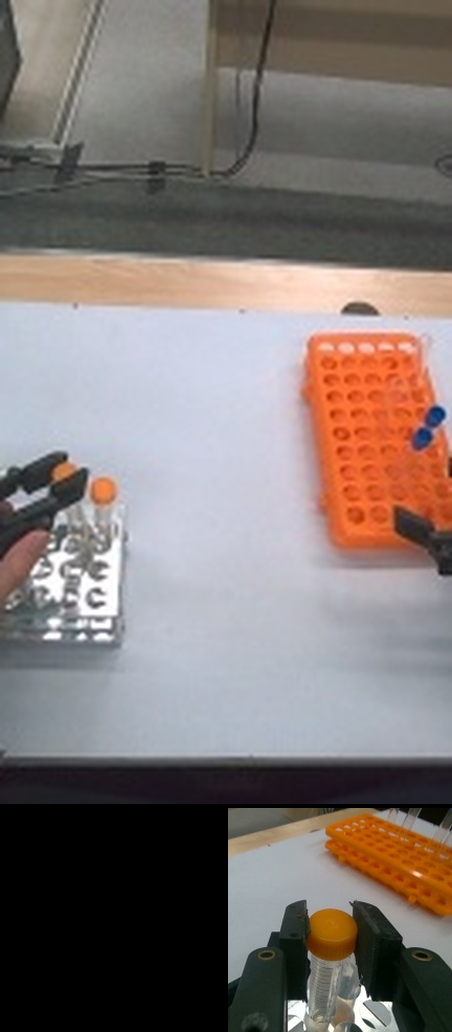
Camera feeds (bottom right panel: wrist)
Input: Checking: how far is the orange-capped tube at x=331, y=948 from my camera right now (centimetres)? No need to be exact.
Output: 10 centimetres
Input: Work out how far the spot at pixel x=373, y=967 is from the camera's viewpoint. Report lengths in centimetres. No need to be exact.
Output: 8 centimetres
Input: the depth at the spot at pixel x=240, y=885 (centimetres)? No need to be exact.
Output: 32 centimetres
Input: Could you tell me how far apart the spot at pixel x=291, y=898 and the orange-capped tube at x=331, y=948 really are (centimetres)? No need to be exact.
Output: 24 centimetres
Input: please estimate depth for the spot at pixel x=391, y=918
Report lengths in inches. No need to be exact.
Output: 13 inches
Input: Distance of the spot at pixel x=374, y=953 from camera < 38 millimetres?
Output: no
